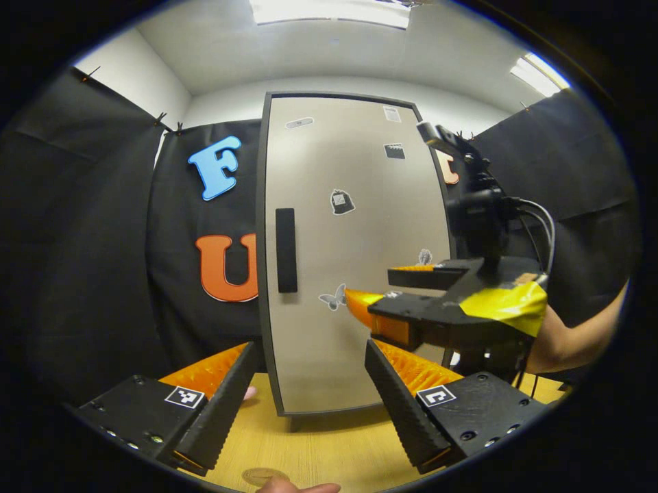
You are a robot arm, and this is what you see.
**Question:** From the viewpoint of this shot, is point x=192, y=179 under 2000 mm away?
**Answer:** Yep.

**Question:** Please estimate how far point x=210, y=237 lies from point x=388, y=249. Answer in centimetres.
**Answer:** Roughly 67.7 cm in a straight line.

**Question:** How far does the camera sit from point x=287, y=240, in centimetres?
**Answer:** Point x=287, y=240 sits about 32.3 cm away.

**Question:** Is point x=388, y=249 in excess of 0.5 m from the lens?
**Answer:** Nope.

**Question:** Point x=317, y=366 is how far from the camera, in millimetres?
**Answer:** About 311 mm.

